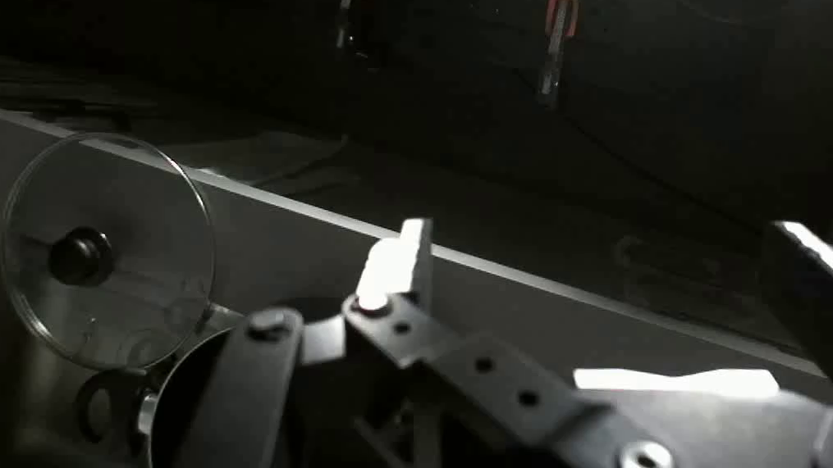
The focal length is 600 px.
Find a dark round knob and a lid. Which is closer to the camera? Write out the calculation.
Dark round knob: at (80, 253), depth ≈ 55.8 cm
Lid: at (98, 298), depth ≈ 64.6 cm
Depths: 55.8 < 64.6
Closer: dark round knob
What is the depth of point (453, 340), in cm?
9.8
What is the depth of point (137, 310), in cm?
63.8
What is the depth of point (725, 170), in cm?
76.4
